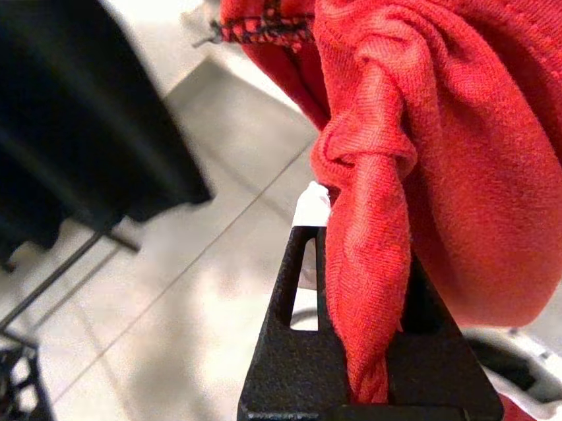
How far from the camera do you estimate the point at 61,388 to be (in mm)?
1105

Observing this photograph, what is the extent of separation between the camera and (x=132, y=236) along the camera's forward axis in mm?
1285

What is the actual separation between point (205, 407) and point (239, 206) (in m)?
0.50

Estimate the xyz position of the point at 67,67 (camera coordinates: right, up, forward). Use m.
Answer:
(-0.170, 0.114, 0.351)

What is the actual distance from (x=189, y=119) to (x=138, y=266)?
1.757ft

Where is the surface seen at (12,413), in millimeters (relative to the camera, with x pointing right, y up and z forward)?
(-327, -249, 536)

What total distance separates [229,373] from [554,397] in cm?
66.4

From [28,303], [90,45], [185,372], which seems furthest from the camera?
[28,303]

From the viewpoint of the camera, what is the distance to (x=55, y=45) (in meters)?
0.34

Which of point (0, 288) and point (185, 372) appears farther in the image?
point (0, 288)

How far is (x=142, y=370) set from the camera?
102.4cm

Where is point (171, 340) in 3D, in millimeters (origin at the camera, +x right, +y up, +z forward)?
(-259, -310, 1031)

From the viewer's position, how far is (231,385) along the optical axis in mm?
909

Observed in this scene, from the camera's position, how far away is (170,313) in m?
1.07

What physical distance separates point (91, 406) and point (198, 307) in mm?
344

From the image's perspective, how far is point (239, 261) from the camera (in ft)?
3.50

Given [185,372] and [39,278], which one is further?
[39,278]

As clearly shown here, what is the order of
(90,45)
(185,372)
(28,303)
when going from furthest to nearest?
(28,303) > (185,372) > (90,45)

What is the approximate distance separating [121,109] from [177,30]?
110.1 cm

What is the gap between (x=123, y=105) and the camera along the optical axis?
1.257 feet

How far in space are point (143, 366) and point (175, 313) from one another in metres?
0.14

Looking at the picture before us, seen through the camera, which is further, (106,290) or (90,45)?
(106,290)

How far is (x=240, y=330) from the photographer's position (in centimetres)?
96.7
